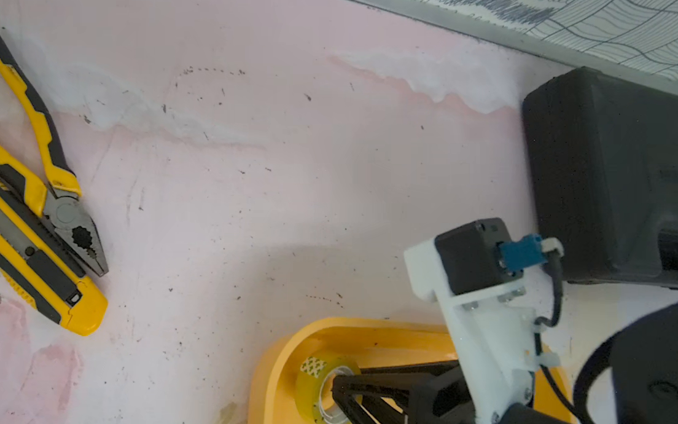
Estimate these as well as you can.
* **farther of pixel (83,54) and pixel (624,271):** Pixel (624,271).
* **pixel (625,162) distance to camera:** 451mm.
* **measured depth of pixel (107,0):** 295mm.
